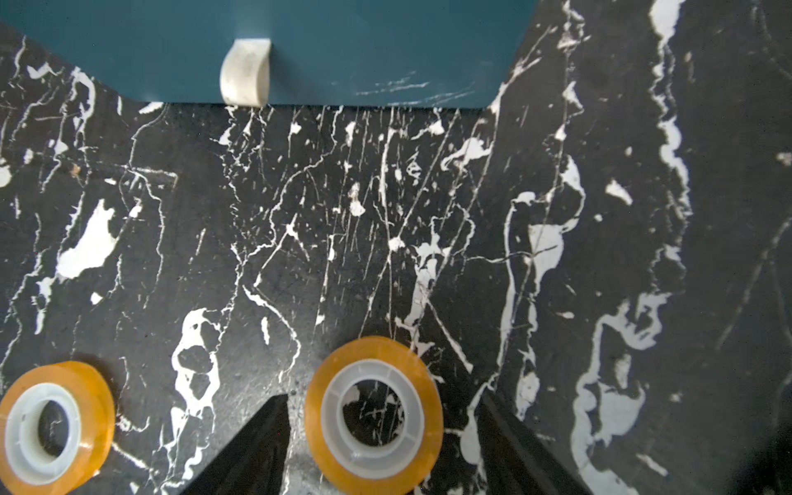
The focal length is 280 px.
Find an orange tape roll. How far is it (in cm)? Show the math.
Pixel: (367, 470)
Edge pixels: (304, 415), (442, 415)
Size in the image = 442 − 304 = 138 px
True size ≈ 5.4 cm
Depth = focal length × true size ÷ size in the image = 280 × 5.4 ÷ 138 = 11.0 cm
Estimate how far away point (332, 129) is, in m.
0.13
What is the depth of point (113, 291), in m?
0.14
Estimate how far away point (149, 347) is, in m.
0.13
